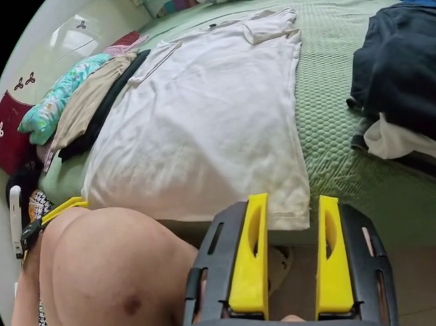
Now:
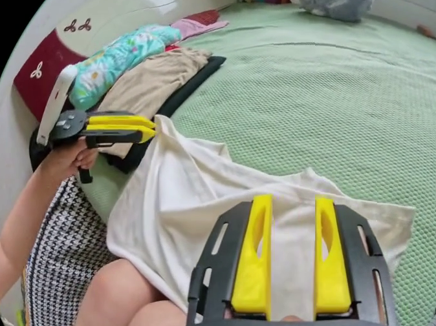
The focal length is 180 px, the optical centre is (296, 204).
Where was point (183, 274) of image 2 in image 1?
[128, 163]
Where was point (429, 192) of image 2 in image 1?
[311, 41]
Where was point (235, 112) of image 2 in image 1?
[161, 68]
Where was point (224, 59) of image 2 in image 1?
[148, 50]
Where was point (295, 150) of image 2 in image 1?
[204, 61]
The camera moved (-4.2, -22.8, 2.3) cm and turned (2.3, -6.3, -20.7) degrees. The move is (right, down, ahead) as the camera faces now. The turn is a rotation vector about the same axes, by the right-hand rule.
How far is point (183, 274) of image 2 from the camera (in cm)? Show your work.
Same point in image 1: (128, 163)
Lens distortion: too large to triangulate
Depth by eye ≈ 20.4 cm
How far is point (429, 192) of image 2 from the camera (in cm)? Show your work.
Same point in image 1: (311, 41)
Lens distortion: too large to triangulate
Depth by eye ≈ 22.1 cm
